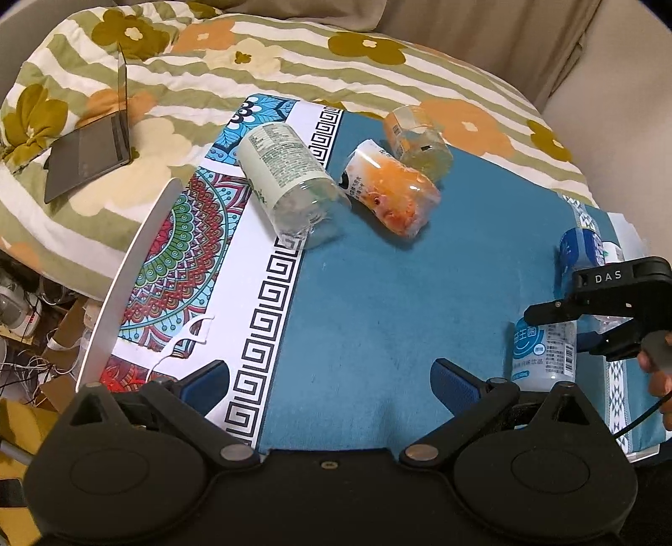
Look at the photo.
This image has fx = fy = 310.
How far away from the viewer does the grey laptop at x=88, y=156 sit?
It's 19.2 in away.
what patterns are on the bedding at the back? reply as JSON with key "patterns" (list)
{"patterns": ["stripes", "flowers"]}
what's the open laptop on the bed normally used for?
computing, e.g. typing and browsing
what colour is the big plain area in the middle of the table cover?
blue
the depth at the orange cup at x=391, y=189?
I'd say 9.9 in.
For this image, is the green-label cup at x=290, y=177 less than 5.9 in away from the camera? (yes/no)
No
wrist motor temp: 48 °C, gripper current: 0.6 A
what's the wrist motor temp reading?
48 °C
